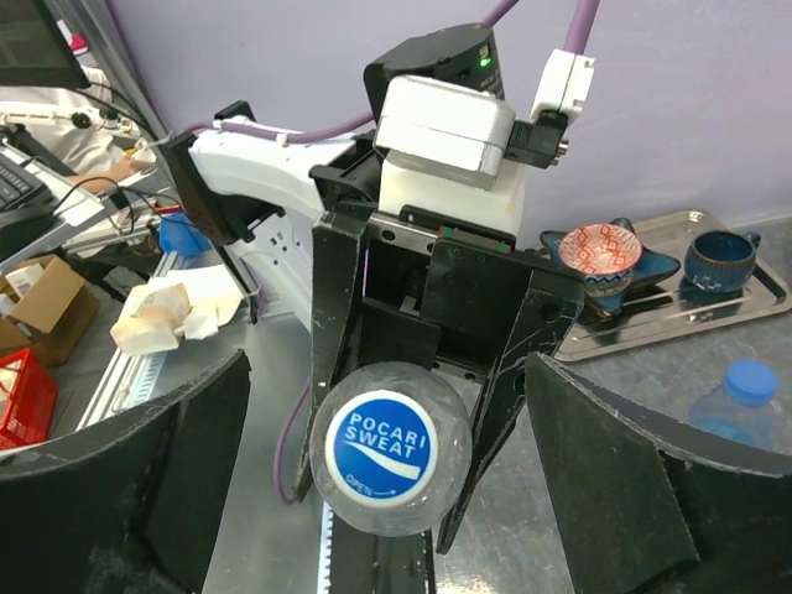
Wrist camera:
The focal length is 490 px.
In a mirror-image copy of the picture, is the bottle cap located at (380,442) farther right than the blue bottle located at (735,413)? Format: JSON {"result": "yes"}
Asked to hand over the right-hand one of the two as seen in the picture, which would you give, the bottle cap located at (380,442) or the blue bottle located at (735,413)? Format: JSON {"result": "the blue bottle"}
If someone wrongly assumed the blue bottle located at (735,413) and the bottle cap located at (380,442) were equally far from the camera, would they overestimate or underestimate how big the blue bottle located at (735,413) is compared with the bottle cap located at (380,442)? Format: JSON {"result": "underestimate"}
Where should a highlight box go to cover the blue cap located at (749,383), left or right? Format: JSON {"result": "right"}
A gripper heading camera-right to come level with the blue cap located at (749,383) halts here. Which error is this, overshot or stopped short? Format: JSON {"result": "stopped short"}
